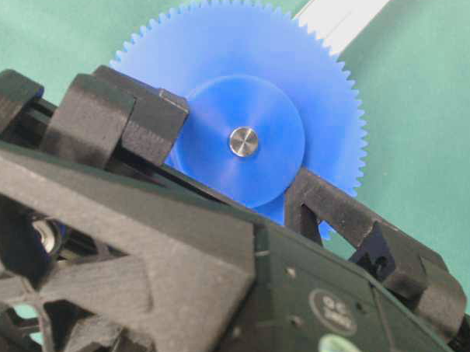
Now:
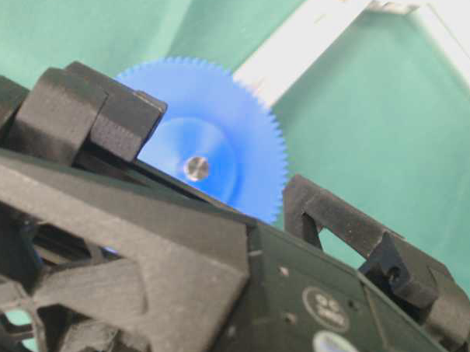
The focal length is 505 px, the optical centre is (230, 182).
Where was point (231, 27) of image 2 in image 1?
out of view
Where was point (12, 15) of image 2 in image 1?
out of view
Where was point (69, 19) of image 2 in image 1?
out of view
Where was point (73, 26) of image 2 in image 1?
out of view
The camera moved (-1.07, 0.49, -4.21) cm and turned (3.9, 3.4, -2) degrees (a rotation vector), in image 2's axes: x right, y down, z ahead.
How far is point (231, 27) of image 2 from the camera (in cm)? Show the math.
Same point in image 1: out of view, so can't triangulate
Depth: about 33.8 cm
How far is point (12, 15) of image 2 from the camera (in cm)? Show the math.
Same point in image 1: out of view, so can't triangulate
Depth: about 35.6 cm
